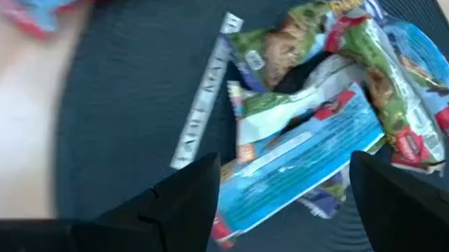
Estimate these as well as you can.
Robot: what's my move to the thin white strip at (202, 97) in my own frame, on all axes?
left 43 mm / up 8 mm / forward 63 mm

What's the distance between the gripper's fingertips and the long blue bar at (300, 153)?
50 mm

